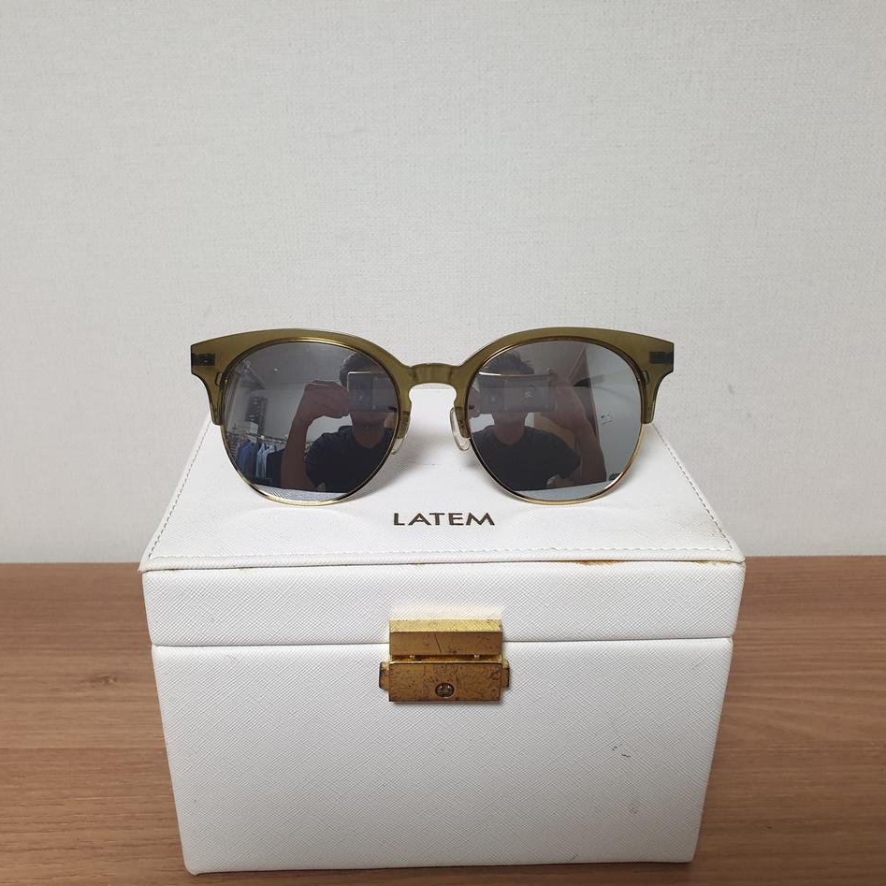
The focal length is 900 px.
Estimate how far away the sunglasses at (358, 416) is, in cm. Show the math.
Endpoints: (191, 373), (671, 373)
Real span ~ 18.2 cm
Apparent span = 671 - 191 = 480 px
Distance from the camera = focal length * real span / apparent span = 900 * 18.2 / 480 = 34.1 cm
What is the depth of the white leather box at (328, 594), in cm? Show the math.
Endpoints: (145, 620), (738, 620)
Real span ~ 21.6 cm
Apparent span = 738 - 145 = 593 px
Distance from the camera = focal length * real span / apparent span = 900 * 21.6 / 593 = 32.8 cm
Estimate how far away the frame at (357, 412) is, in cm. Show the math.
Endpoints: (190, 371), (672, 371)
Real span ~ 18.3 cm
Apparent span = 672 - 190 = 482 px
Distance from the camera = focal length * real span / apparent span = 900 * 18.3 / 482 = 34.2 cm
